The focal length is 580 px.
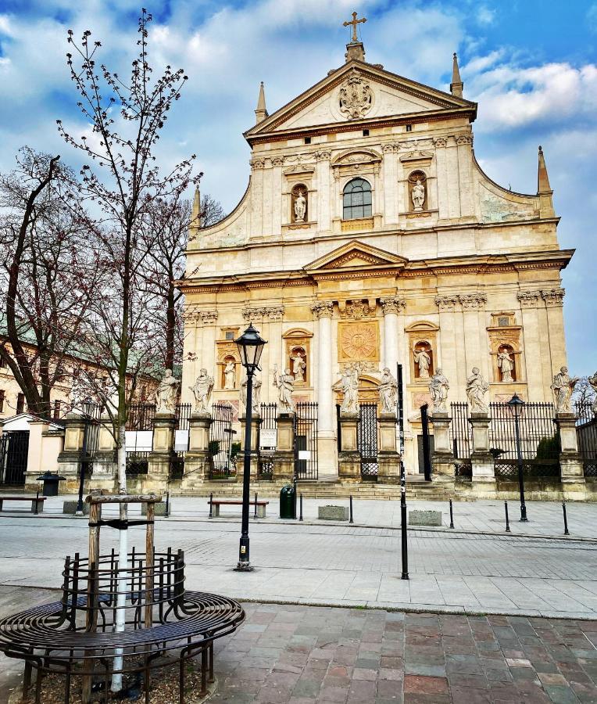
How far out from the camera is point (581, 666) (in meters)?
4.84

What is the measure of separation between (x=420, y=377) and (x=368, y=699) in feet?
94.6

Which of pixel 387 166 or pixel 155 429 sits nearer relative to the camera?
pixel 155 429

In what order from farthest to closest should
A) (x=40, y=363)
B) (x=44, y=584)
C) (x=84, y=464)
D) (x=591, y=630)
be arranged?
(x=40, y=363) > (x=84, y=464) > (x=44, y=584) > (x=591, y=630)

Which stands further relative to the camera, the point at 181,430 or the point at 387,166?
the point at 387,166

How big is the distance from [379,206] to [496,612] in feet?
100

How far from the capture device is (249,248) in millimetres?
36156

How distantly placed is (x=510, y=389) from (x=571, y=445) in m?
9.02

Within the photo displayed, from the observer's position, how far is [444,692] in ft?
14.2

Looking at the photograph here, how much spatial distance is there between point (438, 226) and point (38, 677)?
32.4 m

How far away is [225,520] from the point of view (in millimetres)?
15383

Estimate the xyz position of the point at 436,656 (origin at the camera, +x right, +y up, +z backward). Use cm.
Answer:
(122, -269, -509)

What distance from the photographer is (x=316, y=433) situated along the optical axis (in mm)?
27250

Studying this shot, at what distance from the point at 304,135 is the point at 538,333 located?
18.7m

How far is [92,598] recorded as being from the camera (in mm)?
4215

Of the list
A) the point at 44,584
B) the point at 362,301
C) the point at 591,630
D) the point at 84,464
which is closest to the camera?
the point at 591,630

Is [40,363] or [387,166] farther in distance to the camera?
[387,166]

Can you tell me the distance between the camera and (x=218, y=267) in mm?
36781

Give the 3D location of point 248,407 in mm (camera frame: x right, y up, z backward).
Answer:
(-890, -988, -10344)

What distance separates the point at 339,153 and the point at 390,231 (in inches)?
247

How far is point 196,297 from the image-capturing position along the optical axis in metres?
36.5

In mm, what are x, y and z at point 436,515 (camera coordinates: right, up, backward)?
(3461, -4109, -14469)

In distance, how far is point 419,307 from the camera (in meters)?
33.1
